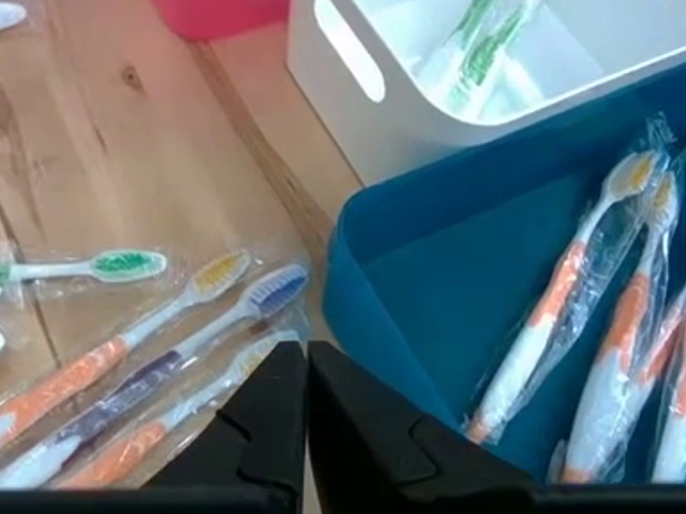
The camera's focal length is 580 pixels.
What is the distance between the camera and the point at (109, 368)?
approximately 22.5 cm
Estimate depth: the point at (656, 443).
approximately 26.0 cm
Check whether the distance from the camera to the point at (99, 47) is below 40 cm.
yes
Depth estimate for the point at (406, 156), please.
approximately 25.4 cm
